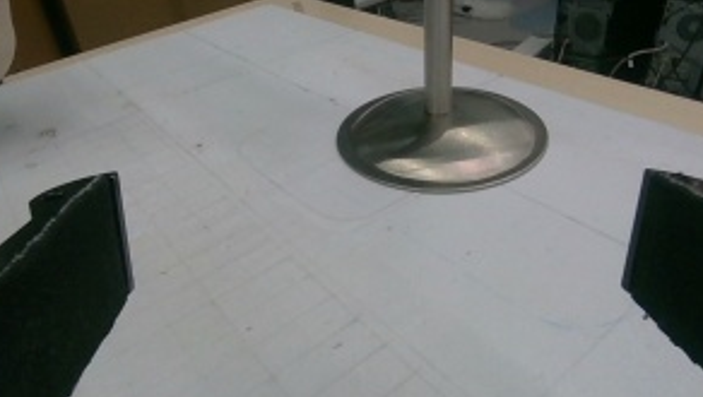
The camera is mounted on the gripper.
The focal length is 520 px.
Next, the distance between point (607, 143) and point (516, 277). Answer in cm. I'd say 14.6 centimeters.
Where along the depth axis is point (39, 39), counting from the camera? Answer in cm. The depth is 153.0 centimeters.
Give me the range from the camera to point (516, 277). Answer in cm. Around 26.1 centimeters.
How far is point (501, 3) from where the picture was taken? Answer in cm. Roughly 264.8 centimeters from the viewpoint.
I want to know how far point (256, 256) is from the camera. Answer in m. Close to 0.289 meters.
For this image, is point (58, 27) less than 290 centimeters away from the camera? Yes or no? yes
